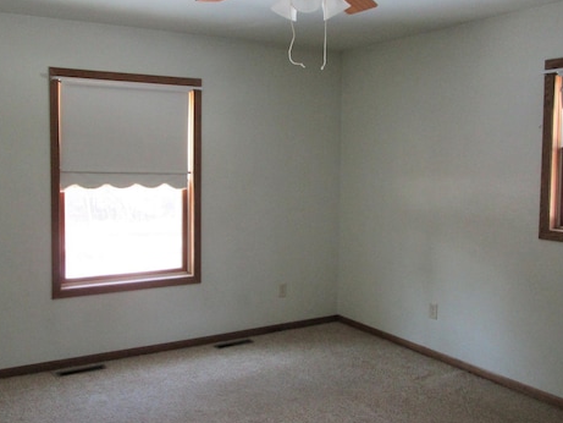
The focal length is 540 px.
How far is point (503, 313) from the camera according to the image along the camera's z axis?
12.1ft

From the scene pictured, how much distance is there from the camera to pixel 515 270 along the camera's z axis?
3597 millimetres

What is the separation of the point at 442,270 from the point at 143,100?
101 inches

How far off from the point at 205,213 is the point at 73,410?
1736 millimetres

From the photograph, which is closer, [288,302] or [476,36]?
[476,36]

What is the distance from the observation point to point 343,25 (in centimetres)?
379

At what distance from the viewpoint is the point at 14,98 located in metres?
3.45

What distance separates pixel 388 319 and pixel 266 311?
102 centimetres

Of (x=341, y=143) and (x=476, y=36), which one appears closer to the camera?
(x=476, y=36)

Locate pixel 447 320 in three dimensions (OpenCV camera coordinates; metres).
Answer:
(1.21, 0.80, 4.06)

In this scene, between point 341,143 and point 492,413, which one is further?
point 341,143

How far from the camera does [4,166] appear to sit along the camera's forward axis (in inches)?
136

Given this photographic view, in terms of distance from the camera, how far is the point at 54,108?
3.57 metres

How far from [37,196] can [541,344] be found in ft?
11.2

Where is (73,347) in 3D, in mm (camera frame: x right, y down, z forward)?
(-1487, 974, 3776)

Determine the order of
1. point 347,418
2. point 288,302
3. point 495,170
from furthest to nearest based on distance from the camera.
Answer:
1. point 288,302
2. point 495,170
3. point 347,418

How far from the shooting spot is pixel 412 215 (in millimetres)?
4306

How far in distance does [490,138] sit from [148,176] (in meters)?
2.43

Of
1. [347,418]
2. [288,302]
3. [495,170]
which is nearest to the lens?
[347,418]

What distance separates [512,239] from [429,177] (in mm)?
791

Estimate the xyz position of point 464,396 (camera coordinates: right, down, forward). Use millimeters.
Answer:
(1140, 1155, 3481)

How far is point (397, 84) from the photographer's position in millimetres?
4349

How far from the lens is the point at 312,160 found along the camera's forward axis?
4.79 m
